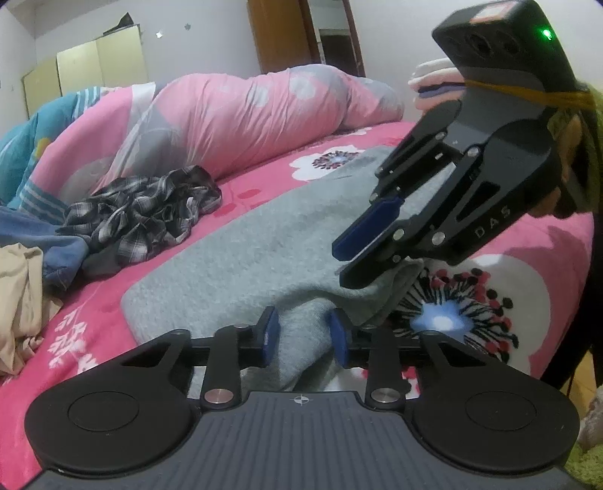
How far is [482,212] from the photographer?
0.344 feet

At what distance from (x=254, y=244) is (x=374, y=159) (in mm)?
266

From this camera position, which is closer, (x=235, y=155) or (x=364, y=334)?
(x=364, y=334)

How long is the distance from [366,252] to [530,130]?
0.383 ft

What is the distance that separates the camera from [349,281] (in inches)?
6.41

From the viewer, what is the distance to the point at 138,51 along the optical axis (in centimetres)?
145.1

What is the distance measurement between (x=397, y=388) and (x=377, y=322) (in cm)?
12.7

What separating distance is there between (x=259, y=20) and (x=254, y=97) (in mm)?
1926

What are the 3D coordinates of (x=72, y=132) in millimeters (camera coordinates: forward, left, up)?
(436, 515, 257)

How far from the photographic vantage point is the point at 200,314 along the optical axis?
20.2cm

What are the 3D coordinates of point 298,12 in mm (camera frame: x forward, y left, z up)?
(2074, 36, 2323)

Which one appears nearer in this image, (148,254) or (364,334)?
(364,334)

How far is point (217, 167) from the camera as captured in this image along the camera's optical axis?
0.643 metres

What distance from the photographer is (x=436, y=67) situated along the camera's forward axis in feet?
1.706

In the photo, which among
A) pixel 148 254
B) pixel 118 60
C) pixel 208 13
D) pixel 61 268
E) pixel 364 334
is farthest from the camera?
pixel 208 13

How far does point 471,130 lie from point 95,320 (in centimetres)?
37.6

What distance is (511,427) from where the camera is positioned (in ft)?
0.127

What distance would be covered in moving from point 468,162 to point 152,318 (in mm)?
249

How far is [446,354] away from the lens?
3.20 inches

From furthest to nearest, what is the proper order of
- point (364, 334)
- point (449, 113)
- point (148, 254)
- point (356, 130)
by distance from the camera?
point (356, 130) > point (148, 254) > point (449, 113) > point (364, 334)

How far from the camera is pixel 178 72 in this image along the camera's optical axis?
194.3cm

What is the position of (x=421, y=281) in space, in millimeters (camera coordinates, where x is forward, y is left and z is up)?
(215, -97, -28)

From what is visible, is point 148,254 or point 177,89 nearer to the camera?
point 148,254
